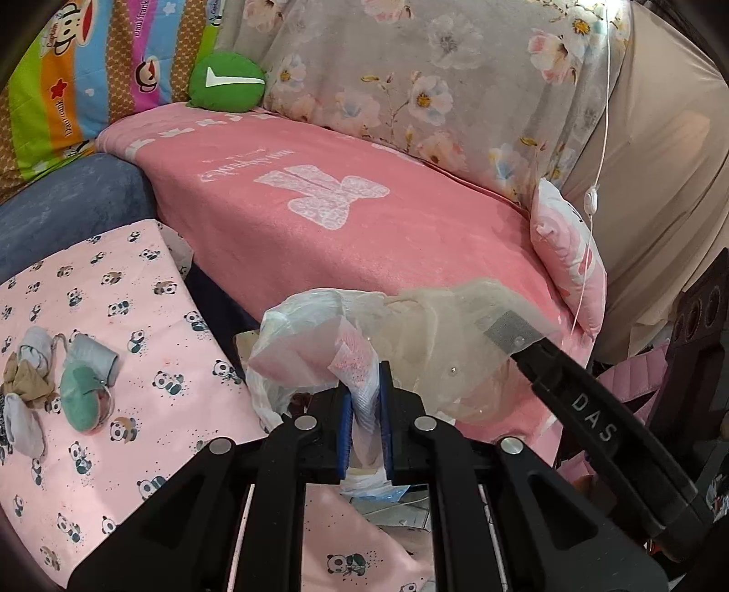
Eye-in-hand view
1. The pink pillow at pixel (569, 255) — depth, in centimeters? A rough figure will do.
The pink pillow at pixel (569, 255) sits about 53 centimeters away.
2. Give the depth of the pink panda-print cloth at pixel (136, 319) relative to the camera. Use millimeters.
I'd say 261 millimeters.
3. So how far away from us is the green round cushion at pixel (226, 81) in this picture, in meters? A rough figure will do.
That's 0.80 meters.
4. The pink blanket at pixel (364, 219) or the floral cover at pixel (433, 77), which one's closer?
Should be the pink blanket.
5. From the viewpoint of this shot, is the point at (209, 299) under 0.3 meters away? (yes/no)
No
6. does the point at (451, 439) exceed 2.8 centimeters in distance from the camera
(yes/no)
Yes
